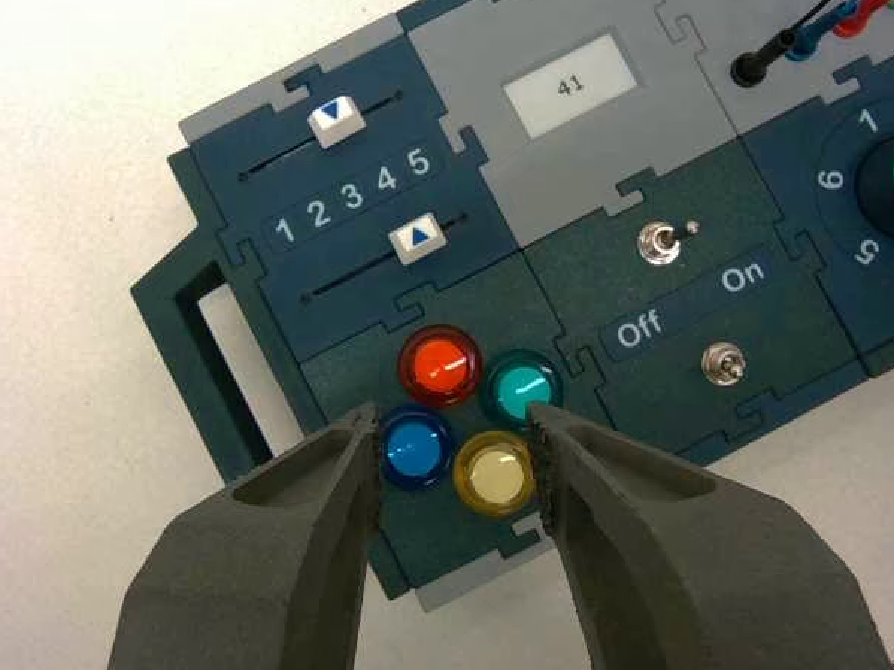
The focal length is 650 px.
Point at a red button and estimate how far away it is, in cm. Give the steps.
Pixel: (441, 367)
Opposite edges: (399, 367), (482, 367)
Apparent size = 482 - 399 = 83 px
Actual size ≈ 3.2 cm
Distance from the camera = focal length * actual size / apparent size = 650 * 3.2 / 83 = 25.1 cm
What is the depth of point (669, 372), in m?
0.256
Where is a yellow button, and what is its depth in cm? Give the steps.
Pixel: (494, 475)
Opposite edges: (494, 431), (494, 517)
Apparent size = 517 - 431 = 86 px
Actual size ≈ 3.2 cm
Distance from the camera = focal length * actual size / apparent size = 650 * 3.2 / 86 = 24.2 cm
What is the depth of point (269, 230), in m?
0.260
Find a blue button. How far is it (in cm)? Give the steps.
Pixel: (415, 452)
Opposite edges: (417, 408), (417, 490)
Apparent size = 490 - 408 = 82 px
Actual size ≈ 3.2 cm
Distance from the camera = focal length * actual size / apparent size = 650 * 3.2 / 82 = 25.4 cm
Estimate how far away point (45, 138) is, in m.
0.317
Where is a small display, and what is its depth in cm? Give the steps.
Pixel: (570, 88)
Opposite edges: (516, 113), (624, 58)
Apparent size = sqrt((624 - 516)^2 + (113 - 58)^2) = 121 px
Actual size ≈ 5.0 cm
Distance from the camera = focal length * actual size / apparent size = 650 * 5.0 / 121 = 26.9 cm
